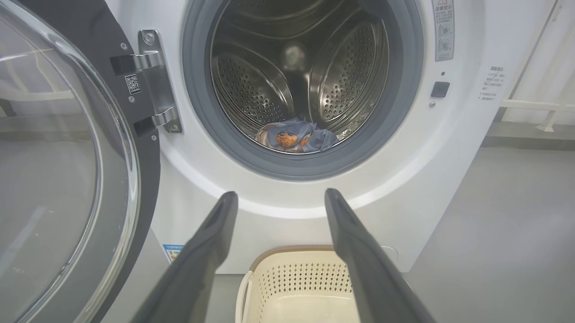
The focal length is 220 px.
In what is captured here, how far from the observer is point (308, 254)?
18.74 inches

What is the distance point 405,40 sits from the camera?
11.14 inches

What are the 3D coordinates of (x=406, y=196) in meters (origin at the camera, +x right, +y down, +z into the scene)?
(0.217, 0.044, 0.408)

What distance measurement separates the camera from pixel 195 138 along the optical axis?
355 millimetres

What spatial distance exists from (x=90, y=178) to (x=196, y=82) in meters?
0.179

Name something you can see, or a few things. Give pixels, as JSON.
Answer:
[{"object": "door", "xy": [58, 180]}]

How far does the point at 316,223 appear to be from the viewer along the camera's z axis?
1.448 feet

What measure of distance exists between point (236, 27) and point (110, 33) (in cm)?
42.4

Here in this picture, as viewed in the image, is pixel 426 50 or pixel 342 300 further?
pixel 342 300

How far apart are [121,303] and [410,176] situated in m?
0.690

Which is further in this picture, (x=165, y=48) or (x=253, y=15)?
(x=253, y=15)

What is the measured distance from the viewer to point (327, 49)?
0.602 metres

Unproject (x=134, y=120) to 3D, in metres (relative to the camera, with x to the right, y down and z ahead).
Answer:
(-0.191, -0.065, 0.259)

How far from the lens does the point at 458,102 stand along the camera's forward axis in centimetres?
32.0

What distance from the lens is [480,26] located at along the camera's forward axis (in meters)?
0.262

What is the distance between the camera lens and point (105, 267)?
0.187m

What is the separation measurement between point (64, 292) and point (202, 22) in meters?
0.332

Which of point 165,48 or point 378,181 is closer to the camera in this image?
point 165,48
